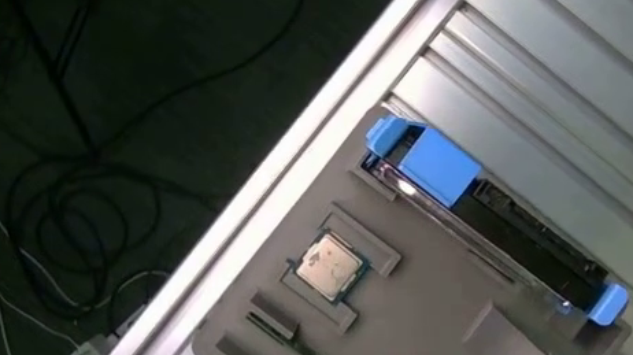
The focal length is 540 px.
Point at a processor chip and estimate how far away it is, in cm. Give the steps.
Pixel: (329, 267)
Edge pixels: (309, 249), (351, 284)
Apparent size = √((351 − 309)² + (284 − 249)²) = 55 px
Real size ≈ 3.5 cm
Distance from the camera = focal length × real size / apparent size = 540 × 3.5 / 55 = 34.4 cm
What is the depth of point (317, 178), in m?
0.36
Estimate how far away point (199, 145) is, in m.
1.17
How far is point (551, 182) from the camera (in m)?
0.37
